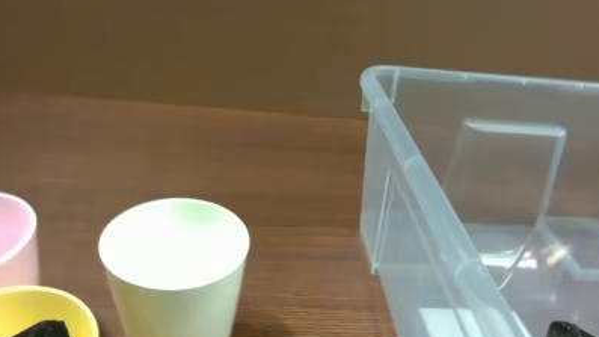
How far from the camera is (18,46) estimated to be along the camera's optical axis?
0.571 m

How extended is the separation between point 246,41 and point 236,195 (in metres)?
0.211

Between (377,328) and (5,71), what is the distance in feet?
1.732

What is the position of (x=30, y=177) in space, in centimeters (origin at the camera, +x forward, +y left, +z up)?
(44.8, 24.4, -0.8)

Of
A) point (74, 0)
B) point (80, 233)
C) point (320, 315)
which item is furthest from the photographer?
point (74, 0)

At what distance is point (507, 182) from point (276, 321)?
238 millimetres

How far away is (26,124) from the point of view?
1.763 ft

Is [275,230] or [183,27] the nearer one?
[275,230]

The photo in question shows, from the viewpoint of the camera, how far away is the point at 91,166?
47.3 cm

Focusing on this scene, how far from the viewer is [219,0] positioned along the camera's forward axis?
1.806 ft

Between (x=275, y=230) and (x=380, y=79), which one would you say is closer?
(x=380, y=79)

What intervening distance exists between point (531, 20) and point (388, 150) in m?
0.390

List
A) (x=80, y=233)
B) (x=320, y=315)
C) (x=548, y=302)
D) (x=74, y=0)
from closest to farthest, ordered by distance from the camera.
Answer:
(x=320, y=315) → (x=548, y=302) → (x=80, y=233) → (x=74, y=0)

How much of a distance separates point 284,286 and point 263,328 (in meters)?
0.043

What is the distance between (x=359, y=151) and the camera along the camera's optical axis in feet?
1.815

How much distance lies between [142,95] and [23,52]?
14.1cm

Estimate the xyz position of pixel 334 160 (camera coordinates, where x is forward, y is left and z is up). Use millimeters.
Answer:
(529, -38, 8)

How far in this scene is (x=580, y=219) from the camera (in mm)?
464

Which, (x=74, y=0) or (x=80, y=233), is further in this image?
(x=74, y=0)

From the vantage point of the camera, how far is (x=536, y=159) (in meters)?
0.415

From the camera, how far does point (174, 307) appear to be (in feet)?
0.779

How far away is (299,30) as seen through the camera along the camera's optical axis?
57.0 cm

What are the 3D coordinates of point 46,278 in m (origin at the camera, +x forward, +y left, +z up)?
(0.342, 0.176, -0.077)
